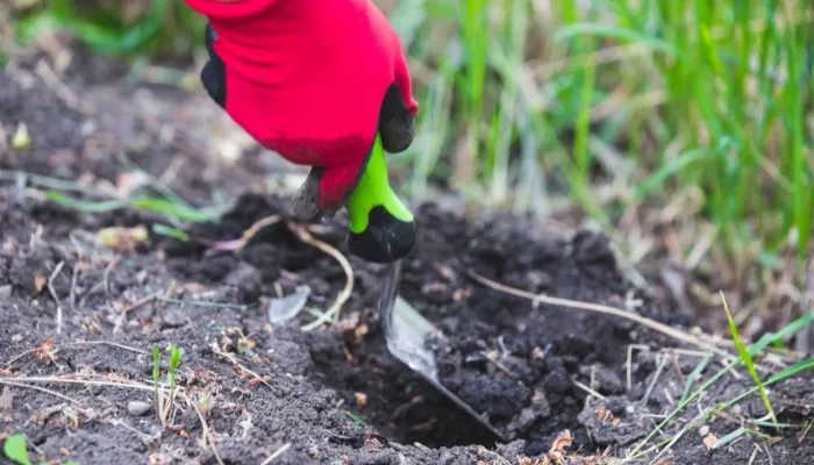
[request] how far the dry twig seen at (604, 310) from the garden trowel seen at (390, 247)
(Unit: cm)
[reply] 19.7
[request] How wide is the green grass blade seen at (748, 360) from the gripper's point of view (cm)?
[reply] 0.6
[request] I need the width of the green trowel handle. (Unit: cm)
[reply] 3.9
